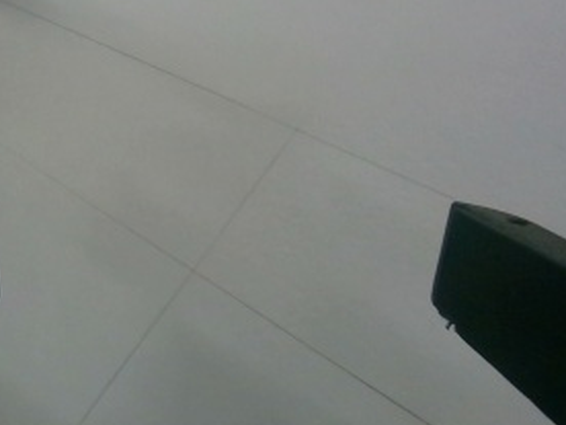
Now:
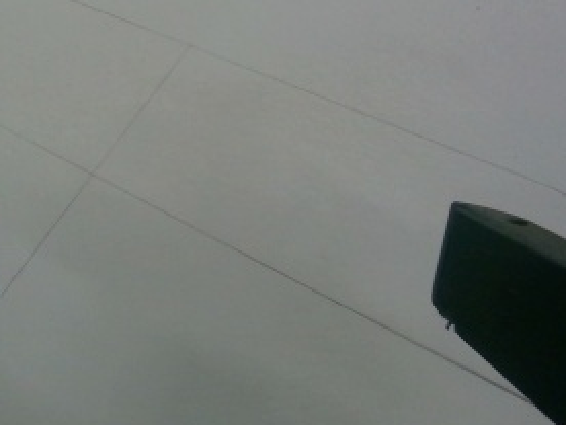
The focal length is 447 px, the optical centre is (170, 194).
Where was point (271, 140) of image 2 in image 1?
[393, 246]
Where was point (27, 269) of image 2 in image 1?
[124, 374]
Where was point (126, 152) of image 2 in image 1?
[229, 249]
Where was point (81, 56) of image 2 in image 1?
[181, 136]
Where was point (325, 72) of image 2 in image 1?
[453, 168]
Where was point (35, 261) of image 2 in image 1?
[133, 366]
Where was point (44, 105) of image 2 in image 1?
[143, 189]
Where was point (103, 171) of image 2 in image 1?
[205, 268]
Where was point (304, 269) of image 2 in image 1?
[438, 410]
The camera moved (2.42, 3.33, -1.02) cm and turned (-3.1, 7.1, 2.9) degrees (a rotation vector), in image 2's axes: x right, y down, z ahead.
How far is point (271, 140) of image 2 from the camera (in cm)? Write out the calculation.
Match in image 1: (393, 246)
Lens distortion: small
With the camera's turn undone = (393, 246) rotated by (3.1, -7.1, -2.9) degrees = (328, 210)
Parallax in y = 210 - 140 = 70 px
Pixels from centre = 210 - 194 = 16 px
Depth = (focal length * move down - pixels from centre * move ahead) / parallax = (447 * 3.33 - 16 * (-1.02)) / 70 = (1488.51 - (-16.32)) / 70 = 1504.83 / 70 = 21.5 cm
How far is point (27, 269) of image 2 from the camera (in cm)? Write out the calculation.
Match in image 1: (124, 374)
Lens distortion: small
With the camera's turn undone = (124, 374) rotated by (3.1, -7.1, -2.9) degrees = (77, 353)
Parallax in y = 353 - 269 = 84 px
Pixels from centre = 353 - 194 = 159 px
Depth = (focal length * move down - pixels from centre * move ahead) / parallax = (447 * 3.33 - 159 * (-1.02)) / 84 = (1488.51 - (-162.18)) / 84 = 1650.69 / 84 = 19.7 cm
